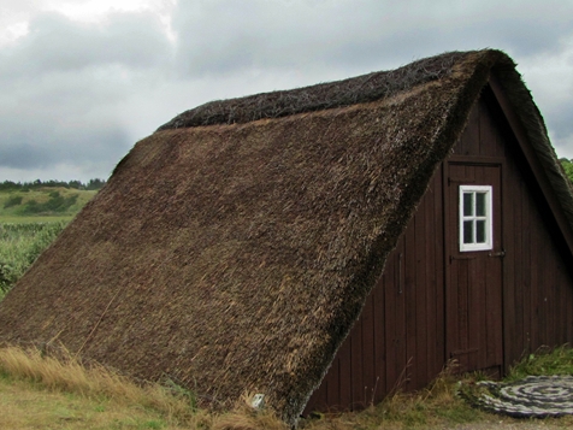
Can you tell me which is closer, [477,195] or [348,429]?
[348,429]

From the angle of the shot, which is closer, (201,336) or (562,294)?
(201,336)

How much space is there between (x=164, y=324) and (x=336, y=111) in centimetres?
337

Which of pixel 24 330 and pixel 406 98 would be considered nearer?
pixel 406 98

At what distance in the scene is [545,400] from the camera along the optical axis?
8.14 meters

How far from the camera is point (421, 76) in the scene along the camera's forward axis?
8965 mm

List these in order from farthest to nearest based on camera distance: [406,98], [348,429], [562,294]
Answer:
[562,294] → [406,98] → [348,429]

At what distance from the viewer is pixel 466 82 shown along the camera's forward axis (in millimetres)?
8368

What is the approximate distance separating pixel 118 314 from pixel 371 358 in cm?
348

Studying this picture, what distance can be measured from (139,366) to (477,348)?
12.7 ft

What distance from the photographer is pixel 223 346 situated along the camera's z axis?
779cm

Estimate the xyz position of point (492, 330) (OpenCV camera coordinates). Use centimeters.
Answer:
(247, 138, 939)

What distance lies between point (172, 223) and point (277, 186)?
6.25 ft

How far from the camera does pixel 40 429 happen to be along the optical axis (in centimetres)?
715

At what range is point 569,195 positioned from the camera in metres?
9.85

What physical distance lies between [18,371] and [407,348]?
4.99m

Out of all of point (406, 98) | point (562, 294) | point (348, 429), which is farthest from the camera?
point (562, 294)

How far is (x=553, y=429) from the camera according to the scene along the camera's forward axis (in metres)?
7.29

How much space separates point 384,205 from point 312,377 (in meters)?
1.85

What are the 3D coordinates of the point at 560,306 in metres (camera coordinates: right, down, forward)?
(3.64, 1.21, 10.41)

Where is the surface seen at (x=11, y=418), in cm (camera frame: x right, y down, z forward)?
(-261, 193, 757)

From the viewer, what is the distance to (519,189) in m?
9.90

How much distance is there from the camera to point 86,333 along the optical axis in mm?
10086
